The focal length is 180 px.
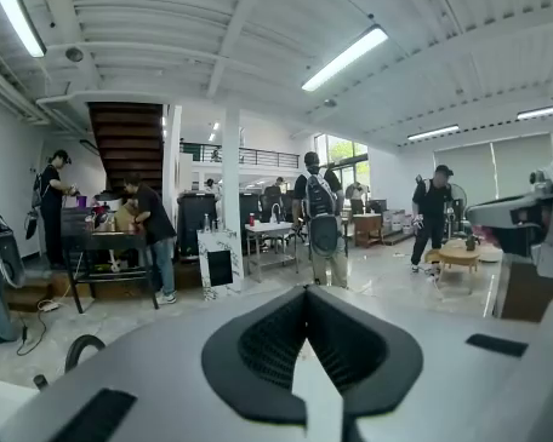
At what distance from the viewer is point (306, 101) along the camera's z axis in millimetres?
2764

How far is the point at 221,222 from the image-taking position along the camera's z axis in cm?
274.0

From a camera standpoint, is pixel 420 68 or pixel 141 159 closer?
pixel 420 68

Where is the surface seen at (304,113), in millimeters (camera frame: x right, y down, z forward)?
(511, -2124, 3189)

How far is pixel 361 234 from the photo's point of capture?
4121 millimetres

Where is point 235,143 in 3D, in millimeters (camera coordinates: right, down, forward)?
(-653, -1184, 2682)

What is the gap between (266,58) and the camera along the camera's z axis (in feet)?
5.811

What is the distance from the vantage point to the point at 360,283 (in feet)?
7.565

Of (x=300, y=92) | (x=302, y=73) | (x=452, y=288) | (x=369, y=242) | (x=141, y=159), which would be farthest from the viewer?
(x=369, y=242)

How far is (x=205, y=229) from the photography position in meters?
2.491

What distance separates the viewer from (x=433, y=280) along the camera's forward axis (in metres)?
1.924

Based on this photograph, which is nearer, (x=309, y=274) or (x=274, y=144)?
(x=309, y=274)

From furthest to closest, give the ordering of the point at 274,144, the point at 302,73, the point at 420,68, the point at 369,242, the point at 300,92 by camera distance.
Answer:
the point at 274,144, the point at 369,242, the point at 300,92, the point at 302,73, the point at 420,68

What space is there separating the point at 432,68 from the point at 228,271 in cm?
392.0

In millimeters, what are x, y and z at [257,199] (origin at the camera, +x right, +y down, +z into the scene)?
(-335, -381, 3217)

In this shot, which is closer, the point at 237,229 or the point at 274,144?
the point at 237,229

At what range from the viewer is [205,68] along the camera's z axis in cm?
189.0

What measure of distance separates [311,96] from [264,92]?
0.772 metres

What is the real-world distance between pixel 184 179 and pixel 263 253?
2185 mm

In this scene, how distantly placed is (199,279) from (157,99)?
2.625m

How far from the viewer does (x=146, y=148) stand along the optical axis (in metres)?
3.007

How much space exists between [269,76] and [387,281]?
11.056 feet

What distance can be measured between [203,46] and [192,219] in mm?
2255
